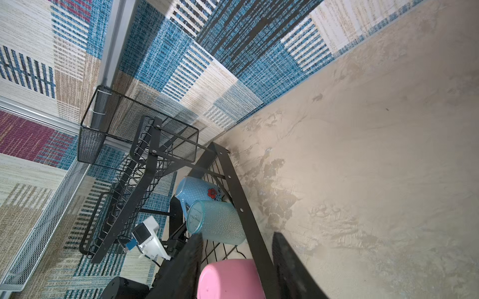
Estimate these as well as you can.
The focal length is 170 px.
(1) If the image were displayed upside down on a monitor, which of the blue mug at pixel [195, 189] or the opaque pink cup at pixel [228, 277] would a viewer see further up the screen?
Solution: the opaque pink cup
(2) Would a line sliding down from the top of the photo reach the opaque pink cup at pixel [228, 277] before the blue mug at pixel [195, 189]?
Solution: no
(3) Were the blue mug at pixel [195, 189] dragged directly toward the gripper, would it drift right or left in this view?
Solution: right
